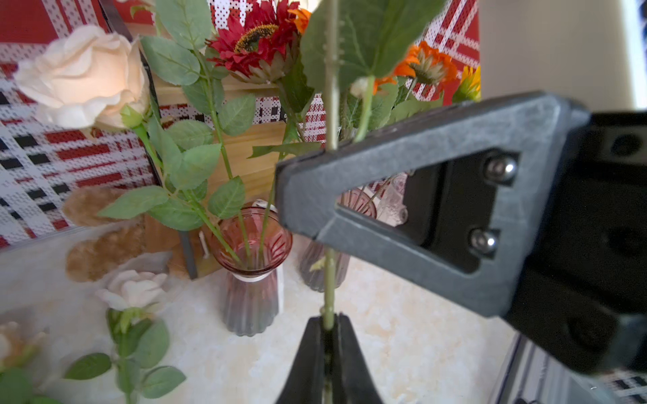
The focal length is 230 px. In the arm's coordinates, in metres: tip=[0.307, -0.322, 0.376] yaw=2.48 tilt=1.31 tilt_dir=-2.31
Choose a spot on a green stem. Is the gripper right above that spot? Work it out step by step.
Green stem: at (327, 316)
Where the gripper would land: (327, 328)
Offset right in the picture ≈ -0.004 m
Offset up in the picture ≈ 0.000 m
Picture right, in the arm's axes = (cos(yaw), sin(yaw)) = (cos(2.48), sin(2.48)) = (-0.789, 0.614)
Picture up, in the arm's axes = (-sin(yaw), cos(yaw)) = (-0.614, -0.789)
Move = offset right · picture right + offset up · picture up = -0.004 · (-0.789, 0.614) + 0.000 · (-0.614, -0.789) = (0.003, -0.002) m
New position = tip + move = (0.307, -0.322) + (0.003, -0.002) = (0.310, -0.324) m
Distance to move = √(0.003² + (-0.002)²) = 0.004 m
Lined up (within 0.02 m)? 0.004 < 0.02, so yes
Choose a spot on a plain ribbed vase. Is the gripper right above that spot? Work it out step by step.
Plain ribbed vase: at (250, 298)
Where the gripper would land: (327, 328)
Offset right in the picture ≈ -0.053 m
Offset up in the picture ≈ 0.117 m
Picture right, in the arm's axes = (cos(yaw), sin(yaw)) = (cos(2.48), sin(2.48)) = (-0.789, 0.614)
Picture up, in the arm's axes = (-sin(yaw), cos(yaw)) = (-0.614, -0.789)
Move = offset right · picture right + offset up · picture up = -0.053 · (-0.789, 0.614) + 0.117 · (-0.614, -0.789) = (-0.030, -0.125) m
New position = tip + move = (0.307, -0.322) + (-0.030, -0.125) = (0.277, -0.447) m
Distance to move = √((-0.030)² + (-0.125)²) = 0.129 m
Lined up (within 0.02 m)? 0.129 ≥ 0.02, so no
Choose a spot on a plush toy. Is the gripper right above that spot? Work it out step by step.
Plush toy: at (95, 257)
Where the gripper would land: (327, 328)
Offset right in the picture ≈ -0.295 m
Offset up in the picture ≈ 0.167 m
Picture right, in the arm's axes = (cos(yaw), sin(yaw)) = (cos(2.48), sin(2.48)) = (-0.789, 0.614)
Picture up, in the arm's axes = (-sin(yaw), cos(yaw)) = (-0.614, -0.789)
Move = offset right · picture right + offset up · picture up = -0.295 · (-0.789, 0.614) + 0.167 · (-0.614, -0.789) = (0.130, -0.313) m
New position = tip + move = (0.307, -0.322) + (0.130, -0.313) = (0.437, -0.635) m
Distance to move = √(0.130² + (-0.313)²) = 0.339 m
Lined up (within 0.02 m)? 0.339 ≥ 0.02, so no
